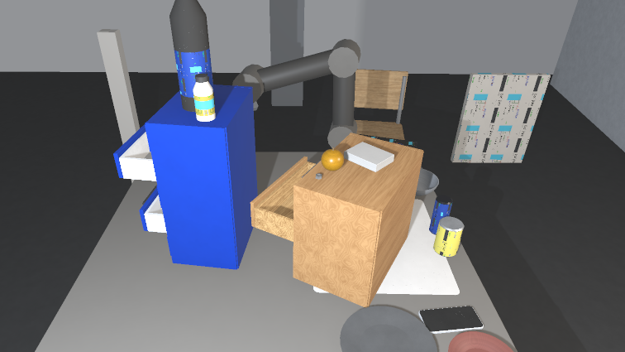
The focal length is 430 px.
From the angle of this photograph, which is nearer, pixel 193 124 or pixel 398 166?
pixel 193 124

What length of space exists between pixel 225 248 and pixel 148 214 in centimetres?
24.6

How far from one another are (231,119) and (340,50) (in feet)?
1.788

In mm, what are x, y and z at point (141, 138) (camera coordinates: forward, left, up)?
(1250, 505, 110)

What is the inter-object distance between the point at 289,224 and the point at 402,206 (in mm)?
321

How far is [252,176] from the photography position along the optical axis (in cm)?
139.1

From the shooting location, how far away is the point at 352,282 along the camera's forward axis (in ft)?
3.793

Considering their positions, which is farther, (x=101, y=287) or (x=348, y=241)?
(x=101, y=287)

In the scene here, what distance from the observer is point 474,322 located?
113.7 cm

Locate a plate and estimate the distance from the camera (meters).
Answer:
[388,346], 1.067 meters

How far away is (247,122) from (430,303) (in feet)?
2.409

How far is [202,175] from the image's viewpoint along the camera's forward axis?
1.121m

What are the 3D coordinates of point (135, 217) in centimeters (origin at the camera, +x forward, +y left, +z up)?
(149.2, 62.6, -14.6)

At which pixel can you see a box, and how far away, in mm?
(369,156), 1191 mm

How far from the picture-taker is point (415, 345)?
107.1 cm

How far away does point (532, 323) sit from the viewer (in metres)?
2.249

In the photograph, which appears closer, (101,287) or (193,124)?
(193,124)

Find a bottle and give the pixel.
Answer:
(189, 42)

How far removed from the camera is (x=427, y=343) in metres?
1.069

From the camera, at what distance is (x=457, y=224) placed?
133.5 centimetres
